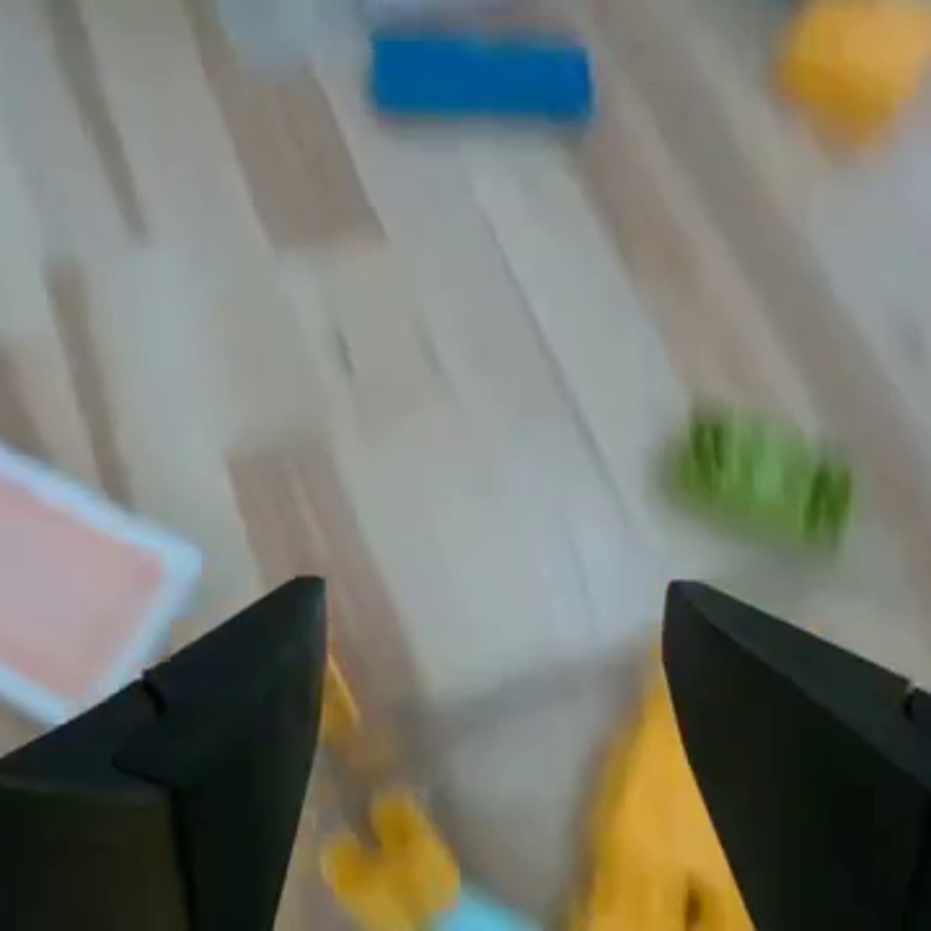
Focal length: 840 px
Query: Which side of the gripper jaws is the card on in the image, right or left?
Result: left
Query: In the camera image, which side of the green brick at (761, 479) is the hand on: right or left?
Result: left
